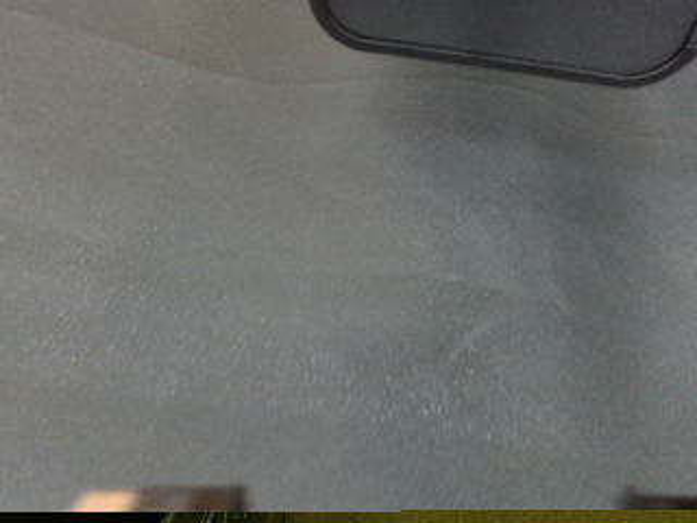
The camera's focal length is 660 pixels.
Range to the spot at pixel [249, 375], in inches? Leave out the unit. 10.0
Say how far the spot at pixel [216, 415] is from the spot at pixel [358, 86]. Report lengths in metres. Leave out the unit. 0.200
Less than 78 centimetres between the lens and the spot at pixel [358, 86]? Yes
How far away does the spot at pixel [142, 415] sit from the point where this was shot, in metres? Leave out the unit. 0.242
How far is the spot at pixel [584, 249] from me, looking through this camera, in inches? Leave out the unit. 12.0
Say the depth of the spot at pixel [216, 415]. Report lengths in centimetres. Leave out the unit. 24.3
